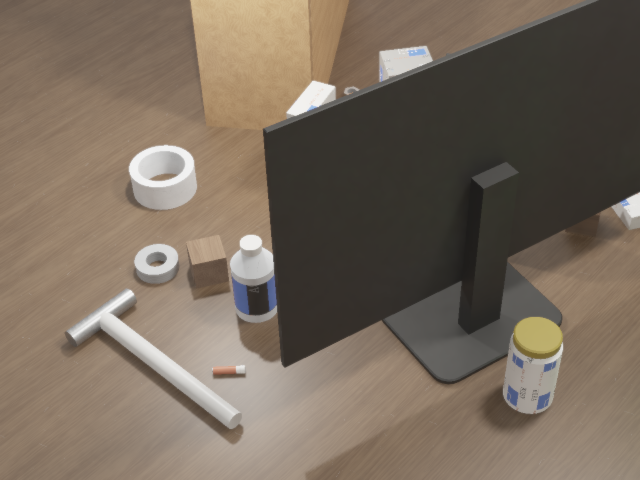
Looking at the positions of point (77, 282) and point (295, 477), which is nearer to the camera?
point (295, 477)

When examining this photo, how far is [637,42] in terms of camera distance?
53.58 inches

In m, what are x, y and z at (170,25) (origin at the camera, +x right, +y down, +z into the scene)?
(-0.292, -0.419, 2.116)

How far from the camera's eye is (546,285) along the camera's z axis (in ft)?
5.207

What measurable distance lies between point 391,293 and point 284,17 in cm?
54.1

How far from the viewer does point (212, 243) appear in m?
1.597

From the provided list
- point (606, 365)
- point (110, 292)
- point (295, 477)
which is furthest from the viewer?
point (110, 292)

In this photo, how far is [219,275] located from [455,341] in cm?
36.0

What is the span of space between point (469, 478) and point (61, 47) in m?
1.192

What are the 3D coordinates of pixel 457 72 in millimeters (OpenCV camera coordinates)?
(153, -187, 1209)

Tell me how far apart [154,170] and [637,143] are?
30.12 inches

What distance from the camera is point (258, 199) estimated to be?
174.0 centimetres

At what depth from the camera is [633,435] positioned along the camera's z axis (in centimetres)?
139.2

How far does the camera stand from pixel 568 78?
4.355ft

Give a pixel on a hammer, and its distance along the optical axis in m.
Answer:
(150, 355), 1.479 m

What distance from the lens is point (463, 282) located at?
4.797ft

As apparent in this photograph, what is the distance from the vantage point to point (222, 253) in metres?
1.581
